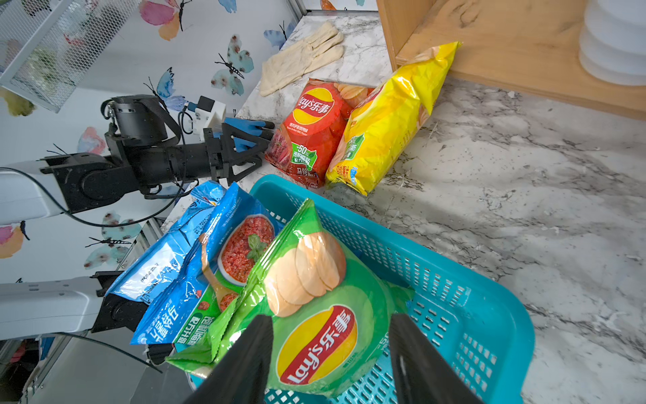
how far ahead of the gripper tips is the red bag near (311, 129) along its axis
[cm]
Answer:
33.2
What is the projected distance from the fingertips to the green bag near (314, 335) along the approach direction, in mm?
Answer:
47
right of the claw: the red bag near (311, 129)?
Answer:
no
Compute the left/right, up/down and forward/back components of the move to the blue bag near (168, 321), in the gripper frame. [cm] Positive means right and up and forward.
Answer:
[-14.1, -9.1, 7.1]
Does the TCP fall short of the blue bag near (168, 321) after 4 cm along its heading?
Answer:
yes
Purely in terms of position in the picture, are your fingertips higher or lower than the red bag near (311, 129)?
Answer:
lower
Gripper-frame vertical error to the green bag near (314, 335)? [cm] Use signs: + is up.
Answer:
-7.3
